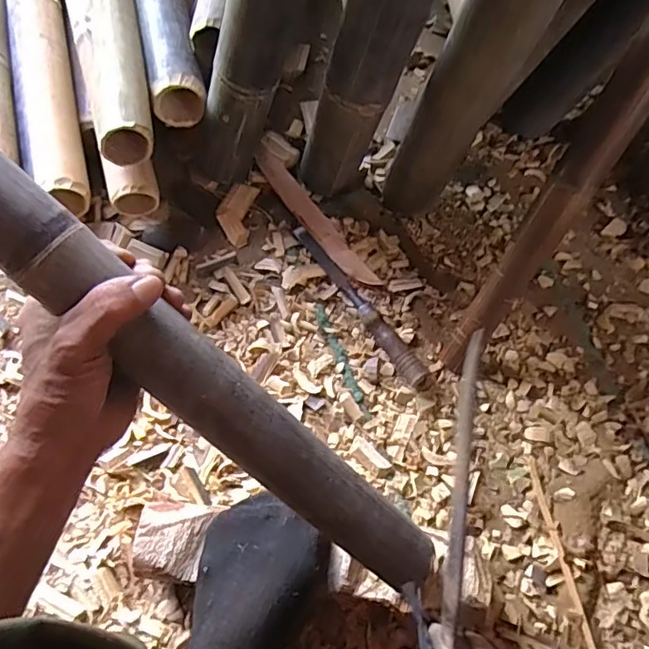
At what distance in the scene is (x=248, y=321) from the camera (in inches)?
24.87

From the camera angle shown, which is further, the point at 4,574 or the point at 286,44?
the point at 286,44

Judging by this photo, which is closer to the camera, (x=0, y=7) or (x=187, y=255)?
(x=187, y=255)

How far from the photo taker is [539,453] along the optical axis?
56.2 cm

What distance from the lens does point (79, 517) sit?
0.559 metres

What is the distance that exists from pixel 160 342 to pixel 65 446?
83mm

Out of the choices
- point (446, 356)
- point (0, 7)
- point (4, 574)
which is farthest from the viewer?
point (0, 7)

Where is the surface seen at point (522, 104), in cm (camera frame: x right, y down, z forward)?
(25.7, -28.5, 68.5)

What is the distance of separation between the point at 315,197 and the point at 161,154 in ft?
0.750

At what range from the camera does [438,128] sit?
1.792 feet

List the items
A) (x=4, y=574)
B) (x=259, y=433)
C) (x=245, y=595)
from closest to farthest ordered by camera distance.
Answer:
1. (x=4, y=574)
2. (x=259, y=433)
3. (x=245, y=595)

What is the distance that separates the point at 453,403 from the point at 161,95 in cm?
48.2

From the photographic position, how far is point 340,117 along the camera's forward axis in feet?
1.811

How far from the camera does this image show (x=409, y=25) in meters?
0.446

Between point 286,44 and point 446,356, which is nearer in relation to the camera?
point 286,44

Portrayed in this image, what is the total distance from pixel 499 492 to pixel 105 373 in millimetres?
416

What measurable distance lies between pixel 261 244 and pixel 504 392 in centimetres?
34.0

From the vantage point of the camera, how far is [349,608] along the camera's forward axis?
1.676ft

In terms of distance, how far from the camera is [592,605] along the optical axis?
1.668 feet

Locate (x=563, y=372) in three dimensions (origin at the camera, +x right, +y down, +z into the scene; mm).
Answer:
(268, 53, 590)

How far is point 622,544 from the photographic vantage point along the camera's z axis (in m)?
0.522

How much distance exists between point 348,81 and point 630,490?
499 millimetres

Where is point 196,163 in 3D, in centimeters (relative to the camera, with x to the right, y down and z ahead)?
(-17.1, -21.5, 70.4)
